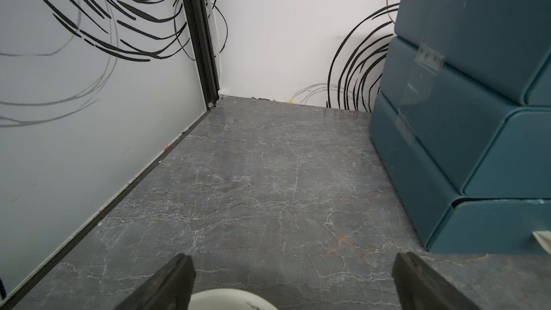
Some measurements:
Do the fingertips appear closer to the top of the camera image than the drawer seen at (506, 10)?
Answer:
No.
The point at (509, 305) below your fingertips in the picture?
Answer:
Yes.
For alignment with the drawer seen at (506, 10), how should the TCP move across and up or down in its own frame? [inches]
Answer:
The alignment correction needed for the drawer seen at (506, 10) in gripper coordinates is 5.2 inches to the right and 3.7 inches up.
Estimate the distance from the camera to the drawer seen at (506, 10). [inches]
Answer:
The z-distance from the camera to the drawer seen at (506, 10) is 5.3 inches.
